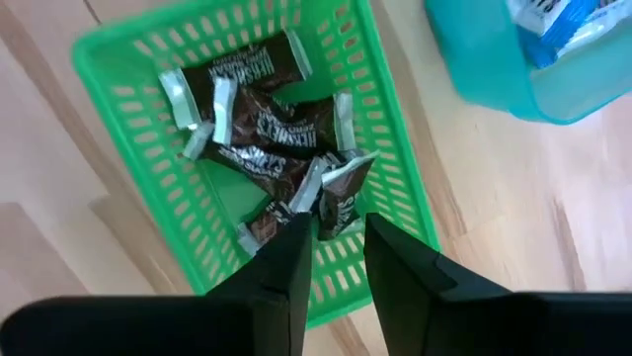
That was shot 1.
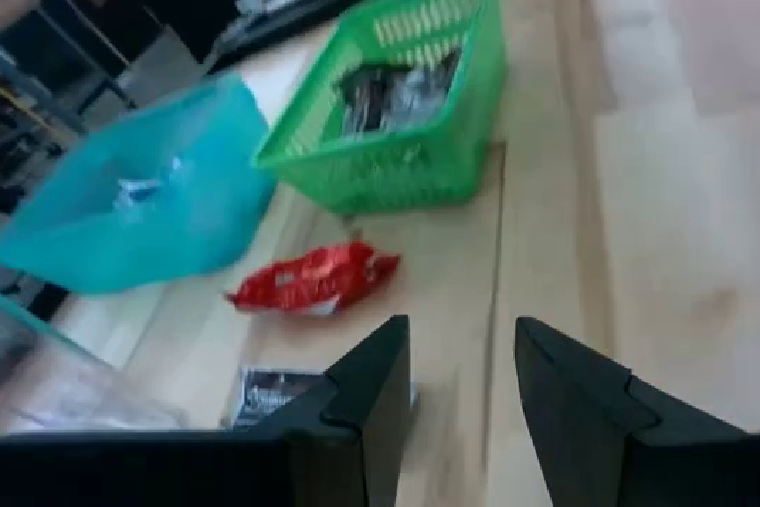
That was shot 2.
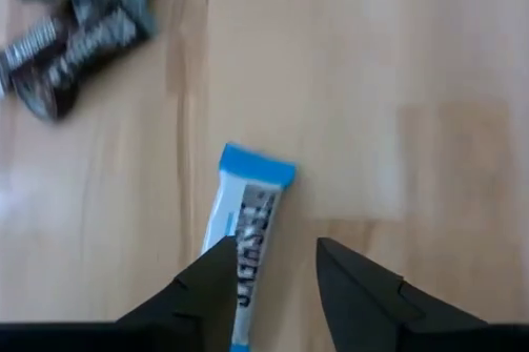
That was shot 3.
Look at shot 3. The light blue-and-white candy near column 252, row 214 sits 4.1 centimetres from the gripper's fingertips.
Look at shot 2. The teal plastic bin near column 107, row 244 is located 26.0 centimetres from the end effector's fingertips.
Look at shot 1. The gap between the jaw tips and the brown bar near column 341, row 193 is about 5.7 centimetres.
